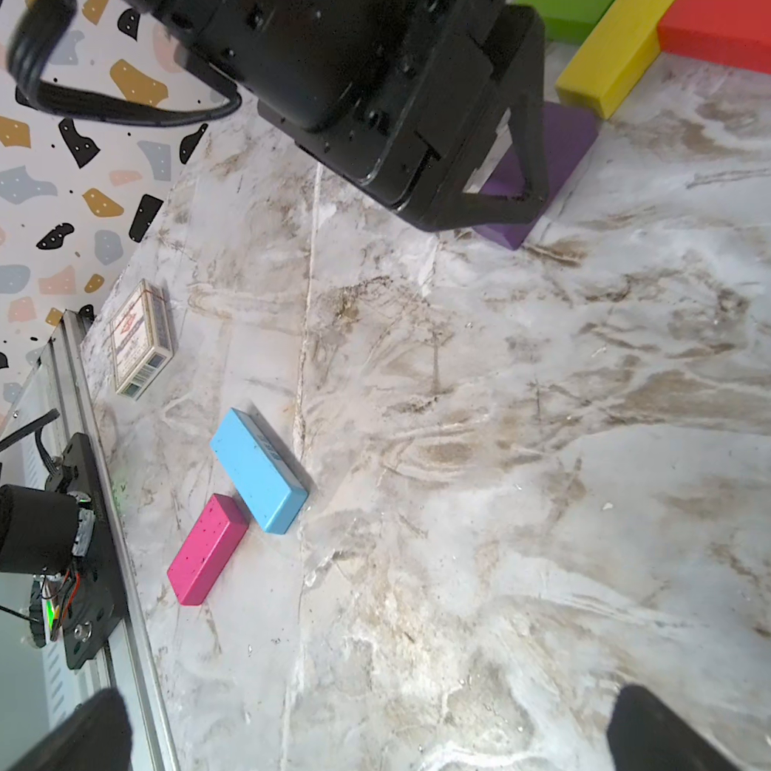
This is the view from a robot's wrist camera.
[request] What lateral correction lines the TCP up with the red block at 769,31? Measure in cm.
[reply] 14.3 to the right
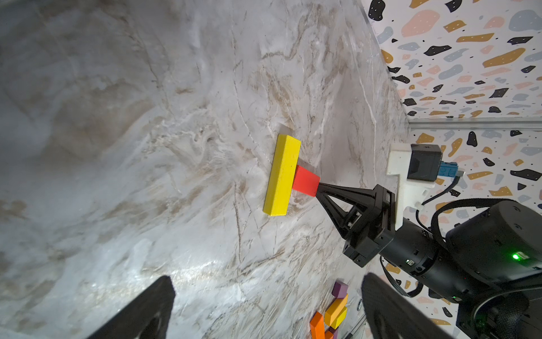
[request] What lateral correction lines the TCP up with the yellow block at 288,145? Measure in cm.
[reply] 2.5 to the right
